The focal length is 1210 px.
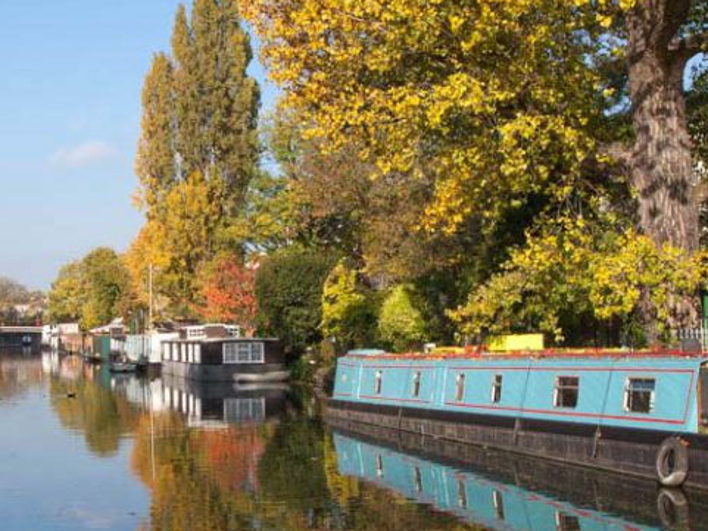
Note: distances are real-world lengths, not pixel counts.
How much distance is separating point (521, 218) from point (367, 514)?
1705cm

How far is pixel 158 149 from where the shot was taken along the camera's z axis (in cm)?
7086

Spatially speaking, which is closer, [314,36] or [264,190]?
[314,36]

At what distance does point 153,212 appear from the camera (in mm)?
72783

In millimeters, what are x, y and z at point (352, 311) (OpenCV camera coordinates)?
(-89, 1980, 52717)

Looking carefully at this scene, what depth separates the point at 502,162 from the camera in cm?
2558

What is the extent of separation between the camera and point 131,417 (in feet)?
140

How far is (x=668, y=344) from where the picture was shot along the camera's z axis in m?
25.8

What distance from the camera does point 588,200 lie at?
1151 inches

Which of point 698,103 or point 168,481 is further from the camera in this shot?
point 698,103

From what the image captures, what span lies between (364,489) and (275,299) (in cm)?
3683

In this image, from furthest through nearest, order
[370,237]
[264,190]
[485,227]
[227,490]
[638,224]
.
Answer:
[264,190] → [370,237] → [485,227] → [638,224] → [227,490]

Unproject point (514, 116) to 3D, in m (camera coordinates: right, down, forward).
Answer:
(3.35, -3.13, 25.89)

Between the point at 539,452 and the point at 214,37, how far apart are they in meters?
48.2

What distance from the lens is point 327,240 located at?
6343cm

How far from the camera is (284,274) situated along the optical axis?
193 ft

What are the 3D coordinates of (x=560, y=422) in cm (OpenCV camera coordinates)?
(417, 321, 2509)

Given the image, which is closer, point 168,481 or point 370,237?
point 168,481

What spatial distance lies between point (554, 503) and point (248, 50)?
5285 centimetres

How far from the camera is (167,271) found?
72.6m

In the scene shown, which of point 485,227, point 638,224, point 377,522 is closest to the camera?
point 377,522

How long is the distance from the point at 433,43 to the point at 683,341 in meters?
7.85

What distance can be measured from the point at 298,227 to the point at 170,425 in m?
26.7
